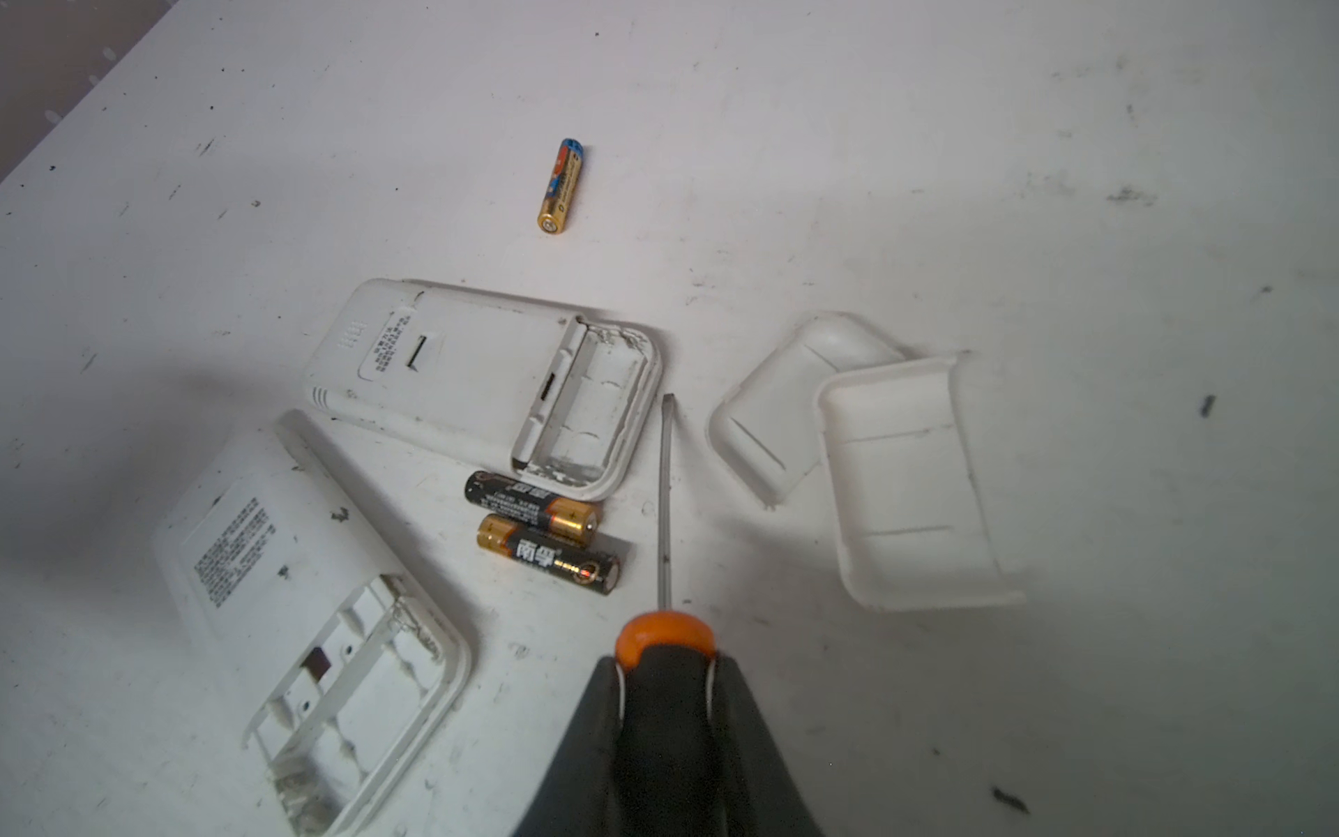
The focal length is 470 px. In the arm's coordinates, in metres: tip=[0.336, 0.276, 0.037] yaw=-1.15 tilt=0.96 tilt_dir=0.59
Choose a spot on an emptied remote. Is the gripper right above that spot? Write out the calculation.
Emptied remote: at (448, 378)
Going straight down, the gripper lands at: (662, 679)
Gap right in the image ≈ -0.073 m
Gap up in the image ≈ 0.081 m
Image right, in the arm's axes = (cos(yaw), sin(yaw)) = (cos(-1.15), sin(-1.15)) = (0.408, -0.913)
Image up, in the arm's axes = (-sin(yaw), cos(yaw)) = (0.913, 0.408)
Move = gap right · image right + gap up · image up = -0.073 · (0.408, -0.913) + 0.081 · (0.913, 0.408) = (0.044, 0.100) m
Target = tip + move = (0.336, 0.276) + (0.044, 0.100) = (0.380, 0.376) m
Length of the move = √(0.044² + 0.100²) = 0.109 m
Lined up (within 0.02 m)? 0.109 ≥ 0.02, so no
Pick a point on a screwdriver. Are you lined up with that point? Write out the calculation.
Screwdriver: at (664, 507)
Going straight down, the gripper lands at: (662, 679)
Gap right in the image ≈ -0.006 m
Gap up in the image ≈ 0.041 m
Image right, in the arm's axes = (cos(yaw), sin(yaw)) = (cos(-1.15), sin(-1.15)) = (0.408, -0.913)
Image up, in the arm's axes = (-sin(yaw), cos(yaw)) = (0.913, 0.408)
Move = gap right · image right + gap up · image up = -0.006 · (0.408, -0.913) + 0.041 · (0.913, 0.408) = (0.035, 0.022) m
Target = tip + move = (0.336, 0.276) + (0.035, 0.022) = (0.371, 0.298) m
Length of the move = √(0.035² + 0.022²) = 0.041 m
Lined up (within 0.02 m)? 0.041 ≥ 0.02, so no
